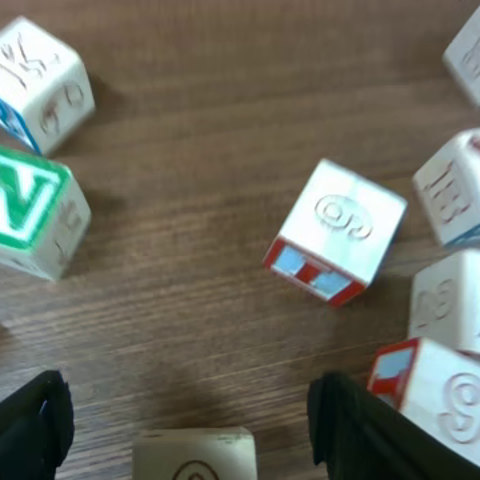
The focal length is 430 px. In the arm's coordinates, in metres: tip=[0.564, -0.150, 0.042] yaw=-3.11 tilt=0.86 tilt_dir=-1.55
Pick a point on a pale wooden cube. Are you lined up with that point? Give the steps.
Pale wooden cube: at (464, 402)
Going straight down, the gripper lands at: (190, 403)
Offset right in the image ≈ 0.070 m
Offset up in the image ≈ 0.000 m
Image right, in the arm's axes = (cos(yaw), sin(yaw)) = (cos(-3.11), sin(-3.11)) = (-1.000, -0.032)
Image up, in the arm's axes = (-sin(yaw), cos(yaw)) = (0.032, -1.000)
Move = offset right × image right + offset up × image up = 0.070 × (-1.000, -0.032) + 0.000 × (0.032, -1.000) = (-0.070, -0.002) m
New position = tip + move = (0.564, -0.150) + (-0.070, -0.002) = (0.494, -0.152) m
Distance to move = √((-0.070)² + (-0.002)²) = 0.070 m
Lined up (within 0.02 m)? 0.070 ≥ 0.02, so no
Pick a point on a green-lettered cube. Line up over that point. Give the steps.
Green-lettered cube: at (16, 214)
Going straight down, the gripper lands at: (190, 403)
Offset right in the image ≈ -0.052 m
Offset up in the image ≈ 0.050 m
Image right, in the arm's axes = (cos(yaw), sin(yaw)) = (cos(-3.11), sin(-3.11)) = (-1.000, -0.032)
Image up, in the arm's axes = (-sin(yaw), cos(yaw)) = (0.032, -1.000)
Move = offset right × image right + offset up × image up = -0.052 × (-1.000, -0.032) + 0.050 × (0.032, -1.000) = (0.054, -0.048) m
New position = tip + move = (0.564, -0.150) + (0.054, -0.048) = (0.618, -0.198) m
Distance to move = √(0.054² + (-0.048)²) = 0.072 m
Lined up already (within 0.02 m)? 0.072 ≥ 0.02, so no
